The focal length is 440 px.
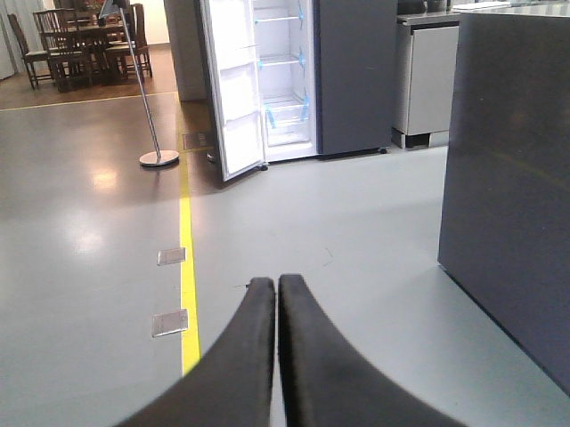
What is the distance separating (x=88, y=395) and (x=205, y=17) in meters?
1.667

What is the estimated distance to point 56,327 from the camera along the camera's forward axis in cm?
152.3

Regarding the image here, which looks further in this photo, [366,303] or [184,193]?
[184,193]

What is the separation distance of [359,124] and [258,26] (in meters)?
0.921

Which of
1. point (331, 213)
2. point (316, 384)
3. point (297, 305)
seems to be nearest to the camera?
point (316, 384)

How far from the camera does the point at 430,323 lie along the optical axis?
4.585 ft

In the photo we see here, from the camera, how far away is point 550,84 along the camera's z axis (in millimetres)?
1019

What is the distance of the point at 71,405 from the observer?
122.5 cm

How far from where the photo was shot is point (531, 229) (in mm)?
1171

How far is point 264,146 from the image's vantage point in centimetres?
265.2

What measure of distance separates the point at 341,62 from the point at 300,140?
543mm

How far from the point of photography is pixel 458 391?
116.5cm

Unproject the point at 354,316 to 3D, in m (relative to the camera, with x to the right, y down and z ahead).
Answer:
(0.265, 0.401, 1.457)

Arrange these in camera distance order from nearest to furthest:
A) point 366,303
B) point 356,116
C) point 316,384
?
point 316,384, point 366,303, point 356,116

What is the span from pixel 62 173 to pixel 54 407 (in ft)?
6.761

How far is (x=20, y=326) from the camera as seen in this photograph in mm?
1549

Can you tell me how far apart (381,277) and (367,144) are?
4.378 ft

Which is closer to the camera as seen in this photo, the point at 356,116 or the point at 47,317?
the point at 47,317

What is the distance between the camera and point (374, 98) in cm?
267.7

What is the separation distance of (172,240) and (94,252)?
0.340 metres

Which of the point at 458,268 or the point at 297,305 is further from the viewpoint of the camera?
the point at 458,268

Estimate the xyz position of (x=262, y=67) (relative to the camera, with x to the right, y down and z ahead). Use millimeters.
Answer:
(-81, -844, 2904)

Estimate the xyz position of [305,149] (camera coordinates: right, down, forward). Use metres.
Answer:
(0.194, -0.288, 2.803)
